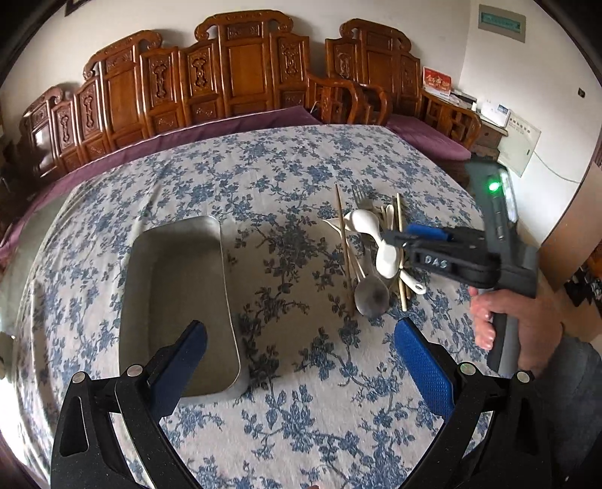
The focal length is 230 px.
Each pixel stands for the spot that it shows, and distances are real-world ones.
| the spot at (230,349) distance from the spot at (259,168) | 35.8cm. |
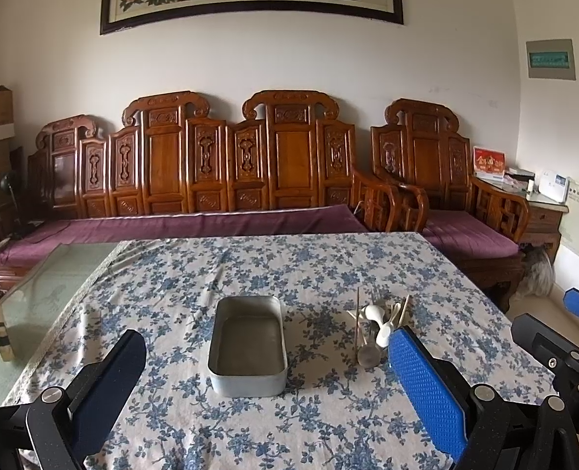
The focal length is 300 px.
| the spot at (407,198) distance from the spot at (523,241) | 73.6cm. |
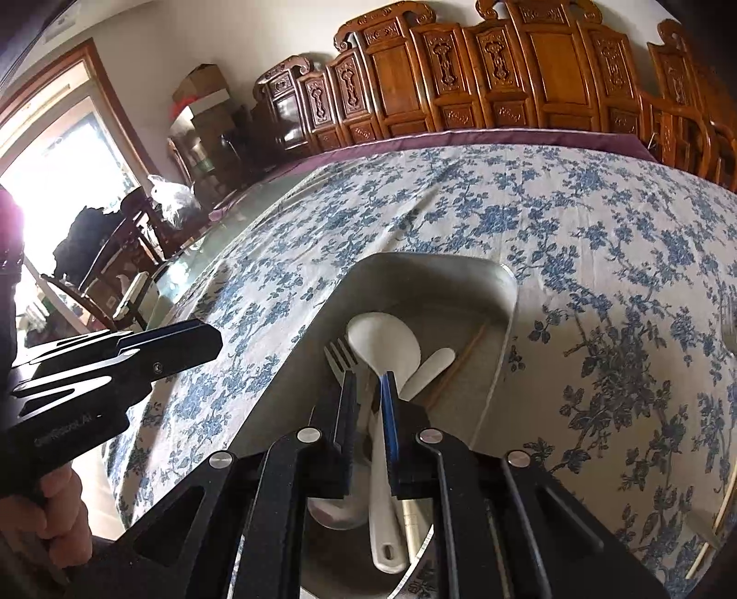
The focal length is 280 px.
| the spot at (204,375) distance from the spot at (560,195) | 48.2cm. |
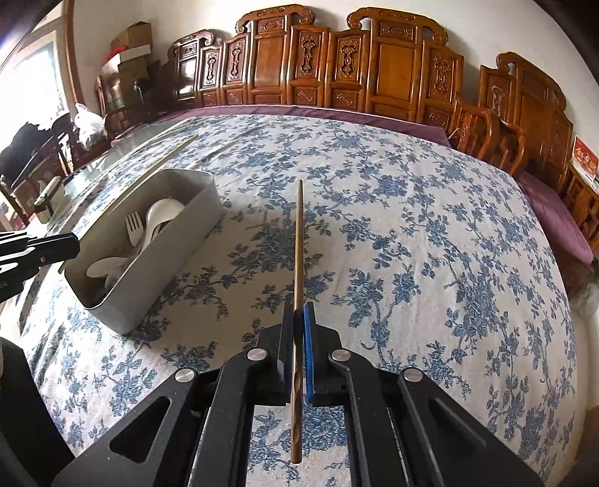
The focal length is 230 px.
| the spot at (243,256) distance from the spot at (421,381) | 20.8cm. |
